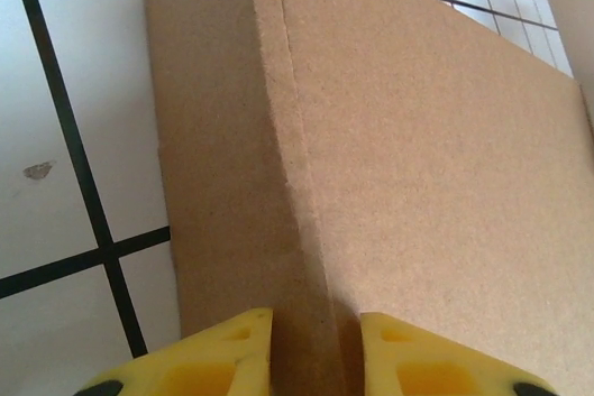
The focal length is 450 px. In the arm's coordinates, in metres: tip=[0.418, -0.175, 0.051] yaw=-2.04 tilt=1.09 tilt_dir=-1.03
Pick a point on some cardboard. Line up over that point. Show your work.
Cardboard: at (368, 155)
Spot straight below the gripper: (312, 335)
Error right in the picture ≈ 0.009 m
Error up in the picture ≈ 0.042 m
Picture right, in the arm's axes = (cos(yaw), sin(yaw)) = (cos(-2.04), sin(-2.04)) = (-0.452, -0.892)
Picture up, in the arm's axes = (-sin(yaw), cos(yaw)) = (0.892, -0.452)
Move = error right × picture right + error up × picture up = 0.009 × (-0.452, -0.892) + 0.042 × (0.892, -0.452) = (0.033, -0.027) m
Goal = tip + move = (0.418, -0.175) + (0.033, -0.027) = (0.451, -0.202) m
Distance to move = √(0.033² + (-0.027)²) = 0.043 m
Lined up before moving (within 0.02 m)? 0.043 ≥ 0.02, so no
